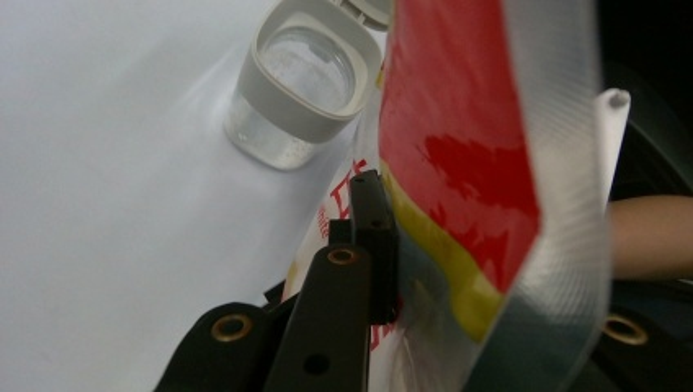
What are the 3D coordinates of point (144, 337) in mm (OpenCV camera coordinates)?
(-126, 88, 219)

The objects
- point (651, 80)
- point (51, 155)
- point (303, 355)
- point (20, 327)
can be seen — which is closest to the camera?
point (303, 355)

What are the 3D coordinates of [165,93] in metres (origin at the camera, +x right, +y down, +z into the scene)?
(-0.133, -0.075, 0.260)

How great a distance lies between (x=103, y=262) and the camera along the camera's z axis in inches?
8.63

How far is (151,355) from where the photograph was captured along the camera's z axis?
0.717 feet

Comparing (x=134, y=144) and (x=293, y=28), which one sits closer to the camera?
(x=293, y=28)

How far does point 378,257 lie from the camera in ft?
0.275

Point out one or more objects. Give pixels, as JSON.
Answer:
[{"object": "clear jar", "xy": [306, 77]}, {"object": "pouch", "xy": [464, 147]}]

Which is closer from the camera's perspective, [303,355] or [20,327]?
[303,355]

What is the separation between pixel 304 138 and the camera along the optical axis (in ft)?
0.724

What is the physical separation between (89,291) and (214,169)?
10.9 centimetres

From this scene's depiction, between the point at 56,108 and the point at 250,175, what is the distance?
0.425ft

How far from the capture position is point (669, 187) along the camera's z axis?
1.295ft

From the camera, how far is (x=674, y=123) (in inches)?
16.00

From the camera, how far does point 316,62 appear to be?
253mm

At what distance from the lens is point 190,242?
9.61 inches

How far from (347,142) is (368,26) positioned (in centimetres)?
10.8
